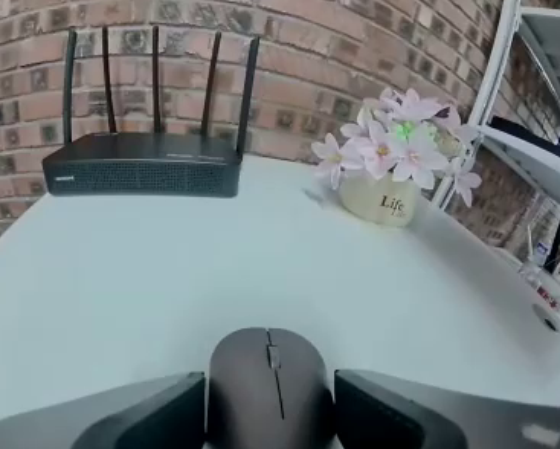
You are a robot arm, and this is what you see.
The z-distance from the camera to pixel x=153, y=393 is 0.07m.
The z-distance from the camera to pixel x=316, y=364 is 0.10m.
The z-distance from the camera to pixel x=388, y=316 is 0.15m.
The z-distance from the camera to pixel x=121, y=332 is 0.10m.
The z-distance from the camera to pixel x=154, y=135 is 0.33m.
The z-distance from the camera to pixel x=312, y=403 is 0.09m.
